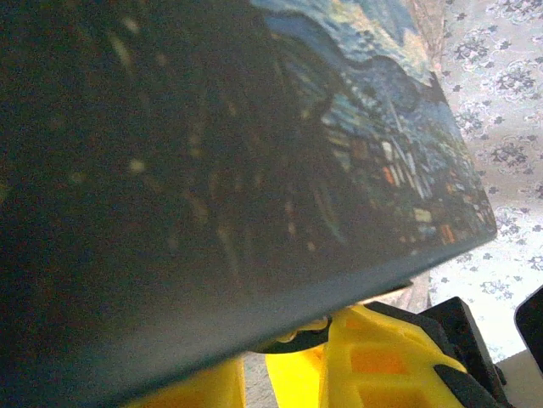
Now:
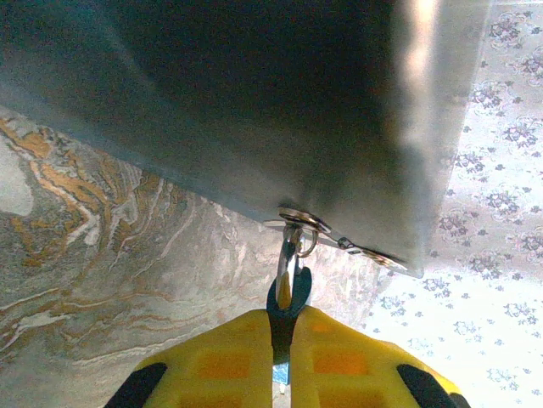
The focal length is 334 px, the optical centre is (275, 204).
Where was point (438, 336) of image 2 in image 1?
[513, 275]
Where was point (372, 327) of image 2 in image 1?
[439, 277]
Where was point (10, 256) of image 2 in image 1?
out of view
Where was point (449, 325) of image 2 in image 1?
[524, 263]
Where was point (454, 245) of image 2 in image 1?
[514, 176]
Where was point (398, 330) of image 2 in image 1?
[467, 276]
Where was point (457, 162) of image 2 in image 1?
[501, 85]
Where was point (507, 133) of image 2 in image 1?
out of view
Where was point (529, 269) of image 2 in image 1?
out of view
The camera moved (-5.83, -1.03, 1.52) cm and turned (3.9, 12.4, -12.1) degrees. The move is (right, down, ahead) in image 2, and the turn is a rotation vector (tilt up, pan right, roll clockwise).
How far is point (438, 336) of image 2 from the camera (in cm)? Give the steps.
Same point in image 1: (513, 275)
Lens distortion: small
Without the rotation = (513, 275) rotated by (-3.9, -12.4, 12.1) degrees = (402, 327)
Parallax in x = 402 - 438 = -36 px
Pixels from centre = 402 - 275 = 127 px
Depth = (focal length · move right - pixels from centre · move ahead) / parallax = (334 · (-5.83) - 127 · 1.52) / (-36) = (-1947.22 - 193.04) / (-36) = -2140.26 / (-36) = 59.5 cm
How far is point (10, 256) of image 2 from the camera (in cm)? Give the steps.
Same point in image 1: out of view, so can't triangulate
Depth ≈ 6.8 cm
